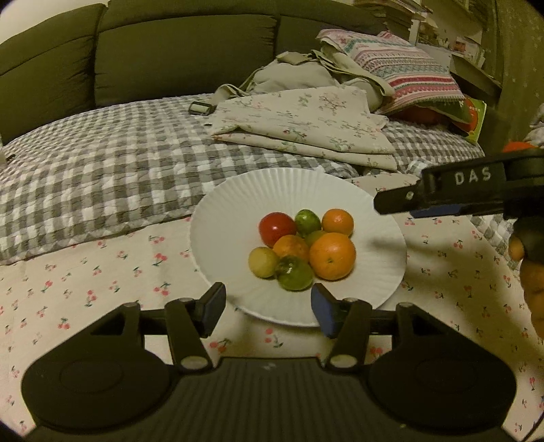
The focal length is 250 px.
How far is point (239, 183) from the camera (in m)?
0.290
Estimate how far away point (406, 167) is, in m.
0.396
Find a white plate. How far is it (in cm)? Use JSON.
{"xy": [223, 234], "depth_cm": 24.3}
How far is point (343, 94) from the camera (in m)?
0.441
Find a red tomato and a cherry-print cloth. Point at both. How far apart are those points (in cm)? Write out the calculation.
Red tomato: pixel (276, 224), depth ≈ 24.6 cm
Cherry-print cloth: pixel (153, 260), depth ≈ 23.5 cm
Gap in the image plane ≈ 12.8 cm
Depth gap = 24.6 - 23.5 = 1.1 cm
Straight-line distance = sqrt(gap in the image plane^2 + depth gap^2) = sqrt(12.8^2 + 1.1^2) = 12.8 cm
